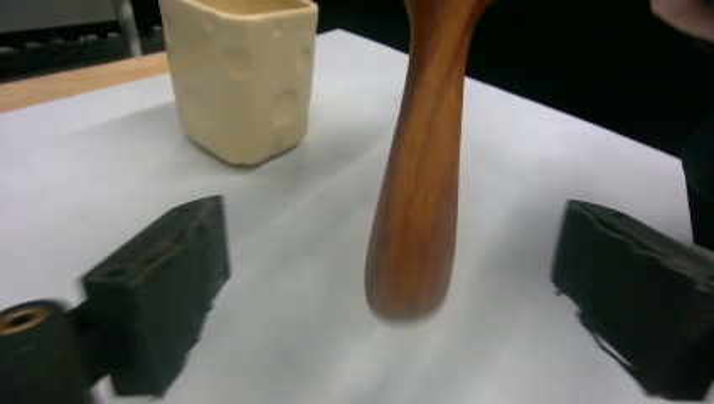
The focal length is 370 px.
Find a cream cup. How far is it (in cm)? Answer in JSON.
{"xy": [239, 76], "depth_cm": 22.9}
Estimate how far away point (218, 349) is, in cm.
17.6
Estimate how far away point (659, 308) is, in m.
0.065
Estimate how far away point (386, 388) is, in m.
0.175
